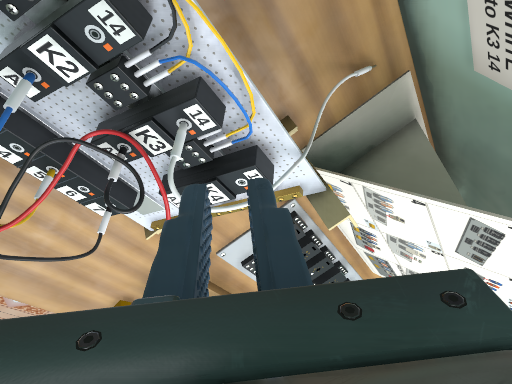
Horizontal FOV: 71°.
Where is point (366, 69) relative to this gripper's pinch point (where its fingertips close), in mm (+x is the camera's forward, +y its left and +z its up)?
(253, -142, 147)

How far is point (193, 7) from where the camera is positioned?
0.191 m

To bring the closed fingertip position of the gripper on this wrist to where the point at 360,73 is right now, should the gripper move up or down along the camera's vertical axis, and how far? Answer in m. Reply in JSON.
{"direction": "up", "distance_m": 0.140}

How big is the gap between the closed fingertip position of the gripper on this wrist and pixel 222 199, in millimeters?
156

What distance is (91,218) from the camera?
1.436ft

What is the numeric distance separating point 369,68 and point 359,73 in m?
0.022

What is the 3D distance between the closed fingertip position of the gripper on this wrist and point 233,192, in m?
0.152

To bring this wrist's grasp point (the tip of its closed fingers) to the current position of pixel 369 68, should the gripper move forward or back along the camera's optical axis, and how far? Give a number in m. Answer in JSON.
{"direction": "forward", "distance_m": 0.257}

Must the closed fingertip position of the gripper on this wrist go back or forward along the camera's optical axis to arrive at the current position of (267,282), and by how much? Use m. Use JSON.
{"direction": "back", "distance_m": 0.065}

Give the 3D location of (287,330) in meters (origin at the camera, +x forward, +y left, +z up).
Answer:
(0.067, -0.006, -0.026)

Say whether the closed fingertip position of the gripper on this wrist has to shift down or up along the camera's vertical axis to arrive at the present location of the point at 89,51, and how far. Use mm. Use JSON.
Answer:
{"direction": "up", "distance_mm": 84}

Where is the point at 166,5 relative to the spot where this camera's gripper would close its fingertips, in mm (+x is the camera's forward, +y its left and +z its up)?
(42, 39, 111)

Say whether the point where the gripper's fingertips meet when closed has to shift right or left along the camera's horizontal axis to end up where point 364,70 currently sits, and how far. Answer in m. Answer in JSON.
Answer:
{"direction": "right", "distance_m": 0.139}

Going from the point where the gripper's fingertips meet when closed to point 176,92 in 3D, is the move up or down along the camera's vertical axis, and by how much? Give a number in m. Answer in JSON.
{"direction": "up", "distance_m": 0.072}

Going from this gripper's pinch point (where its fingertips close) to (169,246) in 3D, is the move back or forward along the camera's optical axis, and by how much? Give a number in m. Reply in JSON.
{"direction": "back", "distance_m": 0.047}

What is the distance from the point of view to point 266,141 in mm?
294

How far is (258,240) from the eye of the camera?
0.381 feet

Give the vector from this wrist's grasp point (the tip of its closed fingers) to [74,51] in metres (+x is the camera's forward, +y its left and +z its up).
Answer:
(0.037, 0.090, 0.083)
